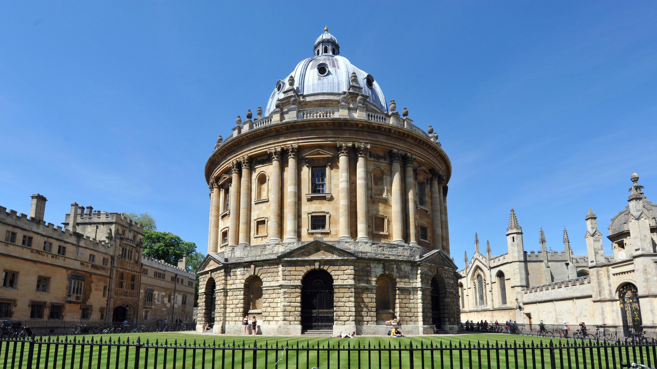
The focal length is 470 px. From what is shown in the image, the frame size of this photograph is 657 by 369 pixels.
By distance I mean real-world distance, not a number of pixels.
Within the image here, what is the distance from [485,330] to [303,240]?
20759 mm

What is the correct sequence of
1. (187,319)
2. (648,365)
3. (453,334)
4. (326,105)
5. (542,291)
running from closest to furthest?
(648,365) < (453,334) < (326,105) < (542,291) < (187,319)

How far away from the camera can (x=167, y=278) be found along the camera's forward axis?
65938 mm

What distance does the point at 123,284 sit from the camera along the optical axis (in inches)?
2143

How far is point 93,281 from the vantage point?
49.0m

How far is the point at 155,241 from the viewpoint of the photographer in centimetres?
7700

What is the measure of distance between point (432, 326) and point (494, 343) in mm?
9638

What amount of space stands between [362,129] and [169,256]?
54.1 m

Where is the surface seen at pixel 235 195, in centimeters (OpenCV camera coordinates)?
(-772, 91, 3878)

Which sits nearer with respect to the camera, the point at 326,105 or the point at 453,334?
the point at 453,334

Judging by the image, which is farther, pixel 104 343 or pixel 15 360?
pixel 15 360

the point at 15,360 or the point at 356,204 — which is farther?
the point at 356,204

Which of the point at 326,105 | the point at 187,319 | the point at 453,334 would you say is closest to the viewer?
the point at 453,334

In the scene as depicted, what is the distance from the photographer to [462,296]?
7956 centimetres

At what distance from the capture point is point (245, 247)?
35.7 metres

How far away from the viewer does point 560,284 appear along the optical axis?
4734 centimetres

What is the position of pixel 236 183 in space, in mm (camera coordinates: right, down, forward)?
(-7707, -108, 39000)

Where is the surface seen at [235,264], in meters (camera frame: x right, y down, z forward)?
(-7.09, 6.11, 35.38)

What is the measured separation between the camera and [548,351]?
2012 cm

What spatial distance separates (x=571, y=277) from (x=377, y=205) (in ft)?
125

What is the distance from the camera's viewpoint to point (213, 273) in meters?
38.1

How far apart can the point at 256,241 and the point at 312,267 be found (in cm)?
647

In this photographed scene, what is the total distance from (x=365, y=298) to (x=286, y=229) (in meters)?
7.71
